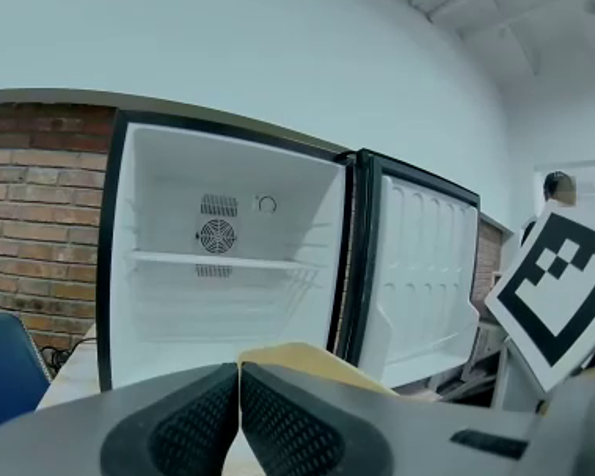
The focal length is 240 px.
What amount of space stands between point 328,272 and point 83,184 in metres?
0.749

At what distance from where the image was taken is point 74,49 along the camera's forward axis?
387 mm

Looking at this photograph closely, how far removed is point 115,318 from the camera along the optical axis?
10.49 inches

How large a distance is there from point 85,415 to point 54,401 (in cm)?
43.9

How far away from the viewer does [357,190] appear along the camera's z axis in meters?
0.440

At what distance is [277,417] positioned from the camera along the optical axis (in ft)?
0.256

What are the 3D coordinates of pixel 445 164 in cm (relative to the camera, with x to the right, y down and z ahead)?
(85.3, -41.2, 129.6)

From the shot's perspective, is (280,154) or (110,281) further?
(280,154)

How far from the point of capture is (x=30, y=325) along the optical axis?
0.428 meters

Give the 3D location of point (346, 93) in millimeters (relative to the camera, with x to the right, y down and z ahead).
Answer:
(215, -570, 891)

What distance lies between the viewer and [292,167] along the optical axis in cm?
45.8

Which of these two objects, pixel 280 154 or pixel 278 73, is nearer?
pixel 280 154

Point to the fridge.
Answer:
(220, 264)

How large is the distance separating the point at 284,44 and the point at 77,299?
45.03 inches

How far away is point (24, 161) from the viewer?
1.371 ft

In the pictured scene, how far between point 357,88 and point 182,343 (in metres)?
1.115

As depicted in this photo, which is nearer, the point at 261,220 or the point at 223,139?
the point at 223,139

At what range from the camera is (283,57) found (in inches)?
29.20
